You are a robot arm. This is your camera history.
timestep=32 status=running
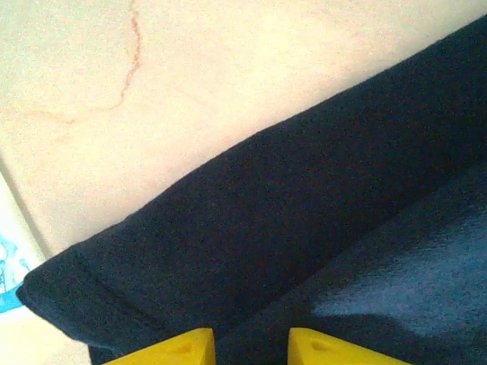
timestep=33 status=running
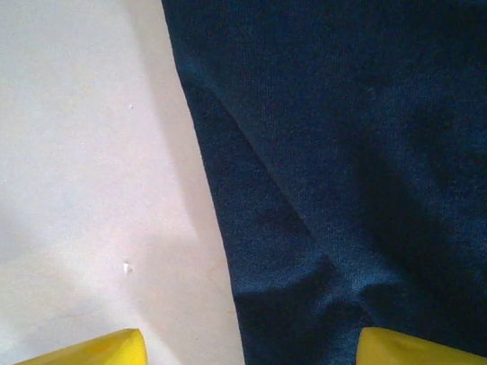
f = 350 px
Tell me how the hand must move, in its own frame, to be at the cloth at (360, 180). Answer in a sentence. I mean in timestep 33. To land the fingertips on the cloth at (360, 180), translate the gripper 1.4 inches right, 1.3 inches up and 1.5 inches forward.
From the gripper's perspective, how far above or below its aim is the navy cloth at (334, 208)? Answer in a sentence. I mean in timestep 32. The gripper-frame vertical offset from the gripper line to the navy cloth at (334, 208) comes out to 1.2 inches up.
